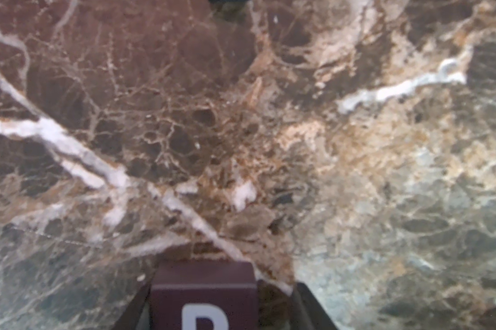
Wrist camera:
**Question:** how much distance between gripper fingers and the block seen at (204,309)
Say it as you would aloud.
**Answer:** Fourteen millimetres.

